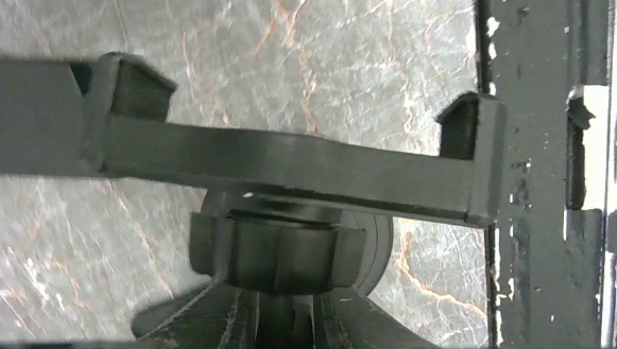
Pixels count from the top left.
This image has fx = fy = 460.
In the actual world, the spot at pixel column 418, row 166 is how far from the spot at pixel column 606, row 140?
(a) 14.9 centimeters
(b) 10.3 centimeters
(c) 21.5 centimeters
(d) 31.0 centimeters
c
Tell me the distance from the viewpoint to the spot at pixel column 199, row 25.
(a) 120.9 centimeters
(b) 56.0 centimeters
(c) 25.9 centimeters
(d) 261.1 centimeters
c
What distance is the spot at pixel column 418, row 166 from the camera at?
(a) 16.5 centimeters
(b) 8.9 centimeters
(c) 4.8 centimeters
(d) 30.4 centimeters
b
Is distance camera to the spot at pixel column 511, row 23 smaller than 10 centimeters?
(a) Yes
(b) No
b
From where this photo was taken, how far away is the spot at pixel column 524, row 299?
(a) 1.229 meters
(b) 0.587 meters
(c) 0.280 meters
c
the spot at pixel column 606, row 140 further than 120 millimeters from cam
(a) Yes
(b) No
a
